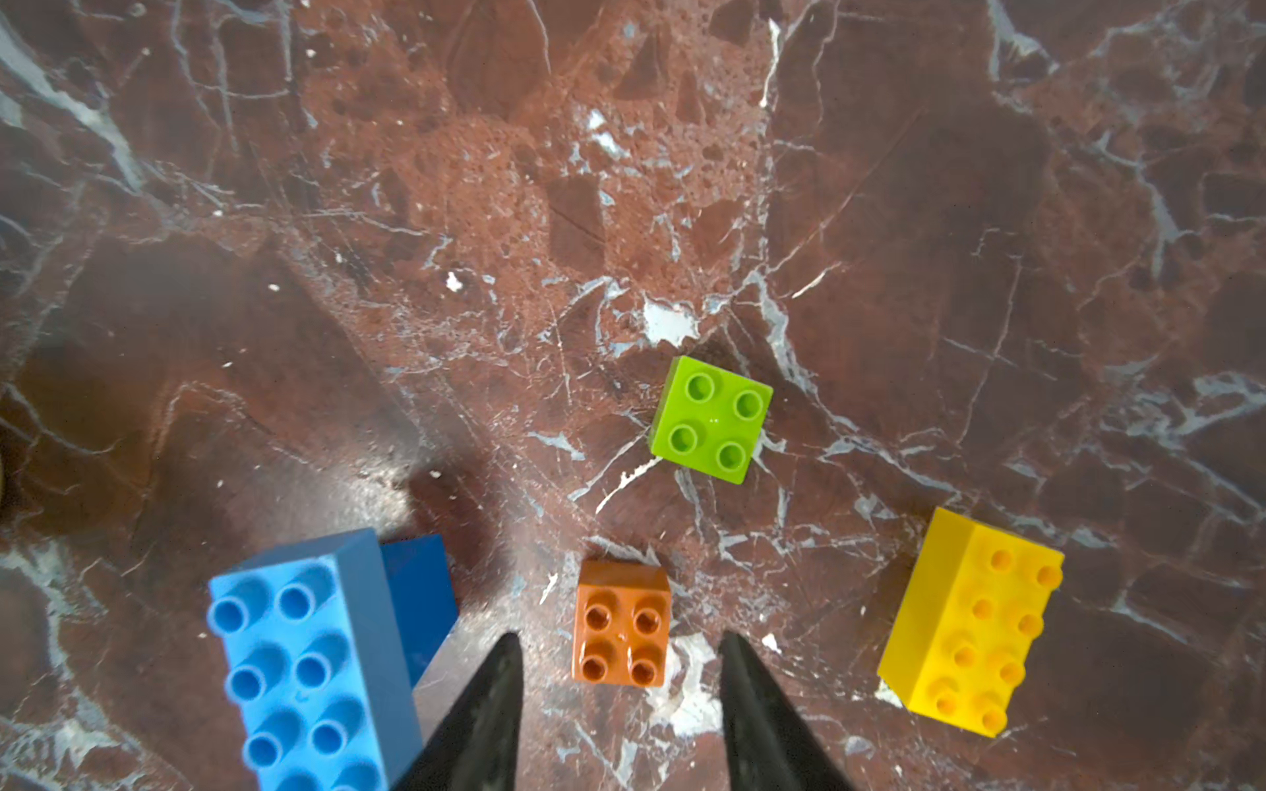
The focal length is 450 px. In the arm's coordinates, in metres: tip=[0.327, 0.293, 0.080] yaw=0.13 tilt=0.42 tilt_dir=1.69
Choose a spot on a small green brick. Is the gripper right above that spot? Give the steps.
Small green brick: at (709, 416)
Going straight down, the gripper lands at: (621, 535)
Error right in the picture ≈ 0.029 m
Error up in the picture ≈ 0.044 m
Picture right, in the arm's axes = (cos(yaw), sin(yaw)) = (cos(0.13), sin(0.13)) = (0.992, 0.130)
Picture up, in the arm's axes = (-sin(yaw), cos(yaw)) = (-0.130, 0.992)
Move = error right · picture right + error up · picture up = 0.029 · (0.992, 0.130) + 0.044 · (-0.130, 0.992) = (0.023, 0.047) m
New position = tip + move = (0.327, 0.293) + (0.023, 0.047) = (0.350, 0.340) m
Distance to move = √(0.023² + 0.047²) = 0.052 m
Lined up (within 0.02 m)? 0.052 ≥ 0.02, so no
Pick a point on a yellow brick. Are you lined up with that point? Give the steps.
Yellow brick: at (986, 578)
Going straight down, the gripper lands at: (621, 535)
Error right in the picture ≈ 0.121 m
Error up in the picture ≈ -0.006 m
Picture right, in the arm's axes = (cos(yaw), sin(yaw)) = (cos(0.13), sin(0.13)) = (0.992, 0.130)
Picture up, in the arm's axes = (-sin(yaw), cos(yaw)) = (-0.130, 0.992)
Move = error right · picture right + error up · picture up = 0.121 · (0.992, 0.130) + (-0.006) · (-0.130, 0.992) = (0.121, 0.010) m
New position = tip + move = (0.327, 0.293) + (0.121, 0.010) = (0.448, 0.303) m
Distance to move = √(0.121² + 0.010²) = 0.121 m
Lined up (within 0.02 m)? 0.121 ≥ 0.02, so no
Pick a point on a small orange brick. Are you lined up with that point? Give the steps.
Small orange brick: at (622, 594)
Going straight down, the gripper lands at: (621, 535)
Error right in the picture ≈ 0.000 m
Error up in the picture ≈ -0.012 m
Picture right, in the arm's axes = (cos(yaw), sin(yaw)) = (cos(0.13), sin(0.13)) = (0.992, 0.130)
Picture up, in the arm's axes = (-sin(yaw), cos(yaw)) = (-0.130, 0.992)
Move = error right · picture right + error up · picture up = 0.000 · (0.992, 0.130) + (-0.012) · (-0.130, 0.992) = (0.002, -0.012) m
New position = tip + move = (0.327, 0.293) + (0.002, -0.012) = (0.329, 0.281) m
Distance to move = √(0.002² + (-0.012)²) = 0.012 m
Lined up (within 0.02 m)? 0.012 < 0.02, so yes
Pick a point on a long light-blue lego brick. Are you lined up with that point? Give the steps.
Long light-blue lego brick: at (301, 616)
Going straight down, the gripper lands at: (621, 535)
Error right in the picture ≈ -0.076 m
Error up in the picture ≈ 0.001 m
Picture right, in the arm's axes = (cos(yaw), sin(yaw)) = (cos(0.13), sin(0.13)) = (0.992, 0.130)
Picture up, in the arm's axes = (-sin(yaw), cos(yaw)) = (-0.130, 0.992)
Move = error right · picture right + error up · picture up = -0.076 · (0.992, 0.130) + 0.001 · (-0.130, 0.992) = (-0.076, -0.009) m
New position = tip + move = (0.327, 0.293) + (-0.076, -0.009) = (0.251, 0.284) m
Distance to move = √((-0.076)² + (-0.009)²) = 0.077 m
Lined up (within 0.02 m)? 0.077 ≥ 0.02, so no
